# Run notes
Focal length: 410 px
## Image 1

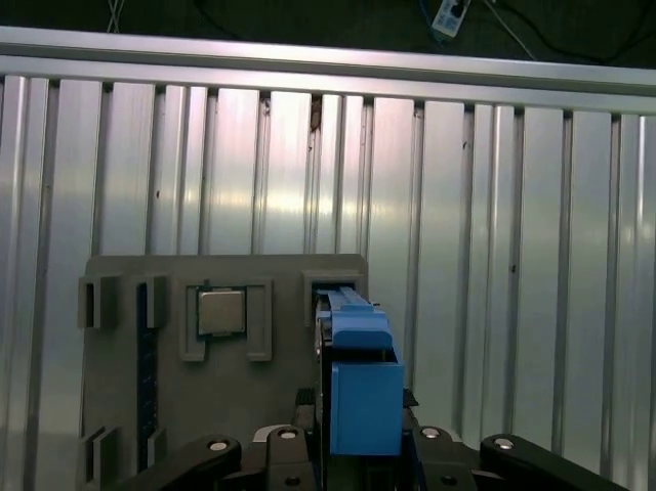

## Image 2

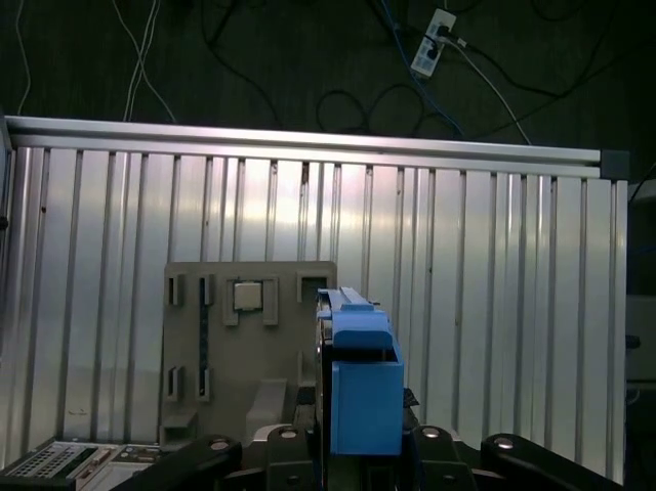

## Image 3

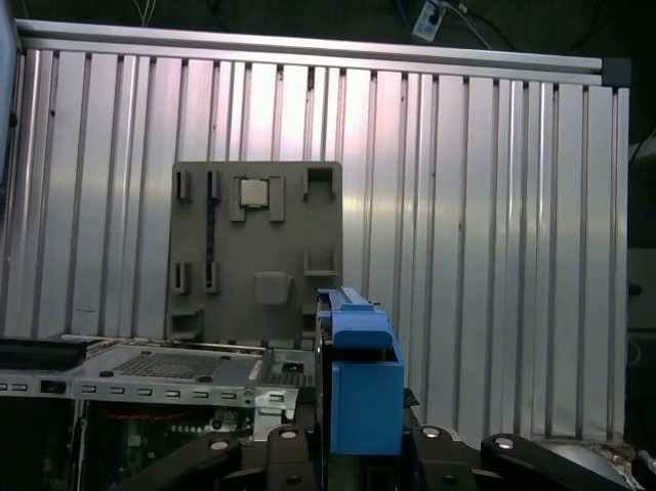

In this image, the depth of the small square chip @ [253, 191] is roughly 49 cm.
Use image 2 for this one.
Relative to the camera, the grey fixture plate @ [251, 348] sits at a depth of 49 cm.
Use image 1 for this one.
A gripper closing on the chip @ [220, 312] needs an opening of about 3 cm.
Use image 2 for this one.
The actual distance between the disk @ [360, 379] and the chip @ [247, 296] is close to 38 cm.
